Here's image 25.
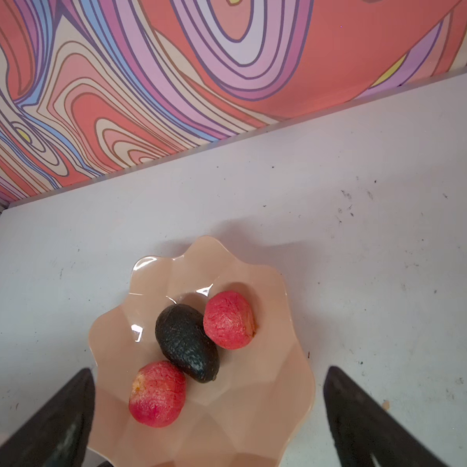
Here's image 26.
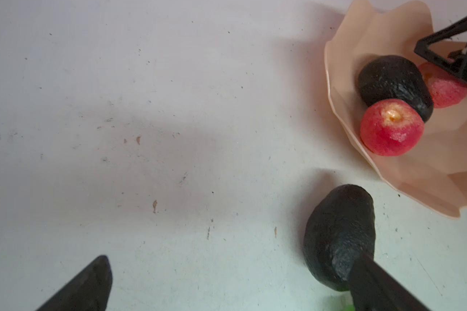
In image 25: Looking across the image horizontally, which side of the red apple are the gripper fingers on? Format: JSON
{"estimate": "right"}
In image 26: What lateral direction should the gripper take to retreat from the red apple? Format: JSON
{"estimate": "left"}
